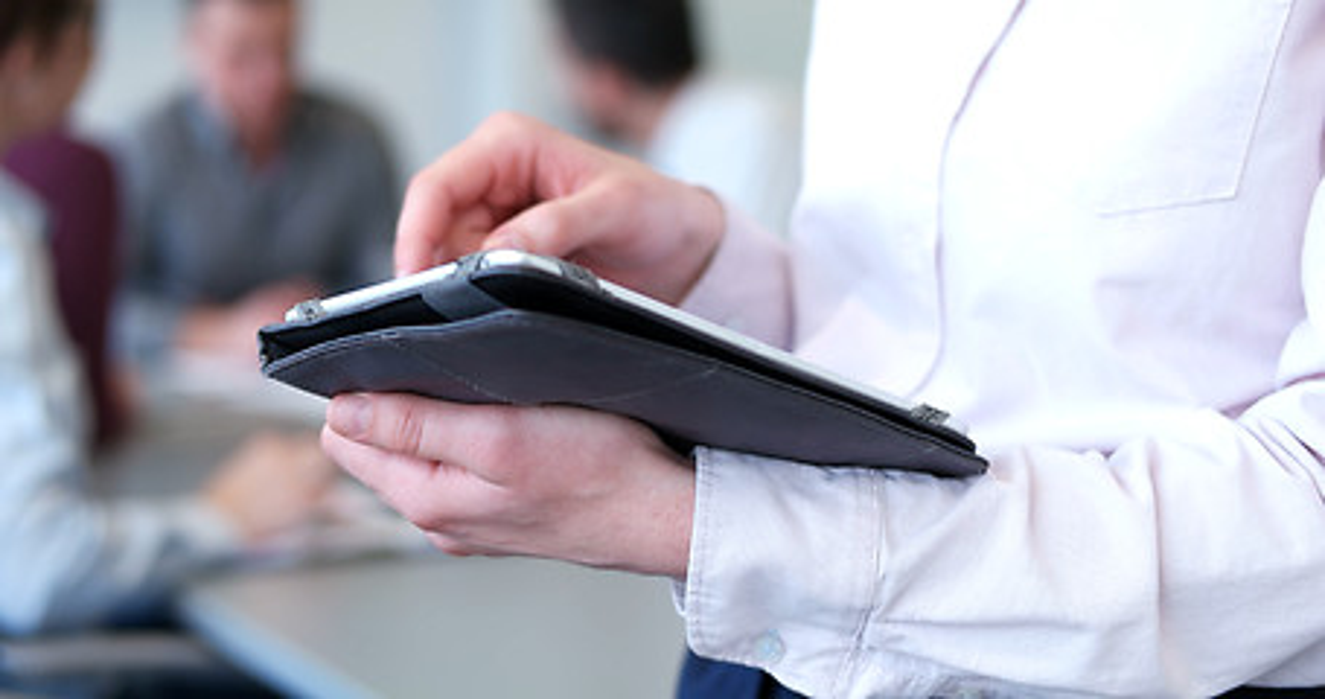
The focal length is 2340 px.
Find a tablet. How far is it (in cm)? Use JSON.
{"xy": [598, 362], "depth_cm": 73.9}
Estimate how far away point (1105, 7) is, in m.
0.874
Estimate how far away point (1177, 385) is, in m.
0.867
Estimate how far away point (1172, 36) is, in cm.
85.5
